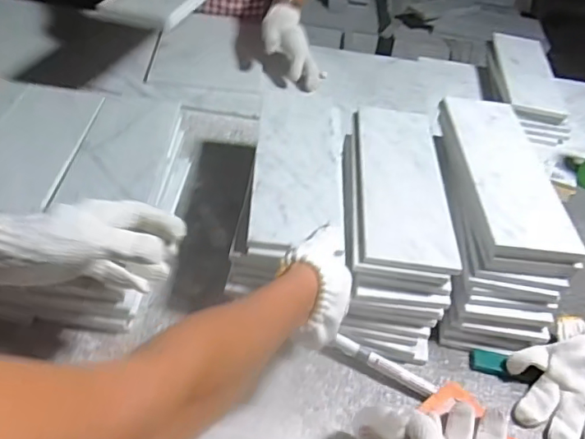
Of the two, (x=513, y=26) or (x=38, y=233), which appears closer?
(x=38, y=233)

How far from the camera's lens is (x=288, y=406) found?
1.767ft

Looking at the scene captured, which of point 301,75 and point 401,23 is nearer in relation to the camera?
point 301,75

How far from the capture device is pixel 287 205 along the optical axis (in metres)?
0.588

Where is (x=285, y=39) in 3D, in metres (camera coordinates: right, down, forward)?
(-0.013, -0.325, 0.950)

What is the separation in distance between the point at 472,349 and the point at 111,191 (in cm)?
45.6

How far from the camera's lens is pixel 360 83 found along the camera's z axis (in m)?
1.036

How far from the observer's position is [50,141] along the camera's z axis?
0.638 meters

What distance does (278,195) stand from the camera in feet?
1.953

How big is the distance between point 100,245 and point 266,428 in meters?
0.244

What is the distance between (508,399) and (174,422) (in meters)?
0.446

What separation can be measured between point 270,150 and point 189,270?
180mm

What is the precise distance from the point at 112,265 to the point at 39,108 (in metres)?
0.317

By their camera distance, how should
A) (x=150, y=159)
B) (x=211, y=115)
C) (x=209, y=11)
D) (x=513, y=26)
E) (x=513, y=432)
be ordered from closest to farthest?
(x=513, y=432), (x=150, y=159), (x=211, y=115), (x=209, y=11), (x=513, y=26)

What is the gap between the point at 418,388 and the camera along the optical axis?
0.558m

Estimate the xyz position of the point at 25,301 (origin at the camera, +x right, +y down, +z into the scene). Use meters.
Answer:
(-0.284, 0.087, 0.560)

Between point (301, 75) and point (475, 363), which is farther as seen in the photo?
point (301, 75)

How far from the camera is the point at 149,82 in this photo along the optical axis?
92.6 cm

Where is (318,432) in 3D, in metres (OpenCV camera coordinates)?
(0.026, 0.212, 0.524)

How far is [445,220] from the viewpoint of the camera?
23.62 inches

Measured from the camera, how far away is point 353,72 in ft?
3.500

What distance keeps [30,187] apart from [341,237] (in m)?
0.347

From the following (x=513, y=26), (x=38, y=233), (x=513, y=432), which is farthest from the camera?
(x=513, y=26)
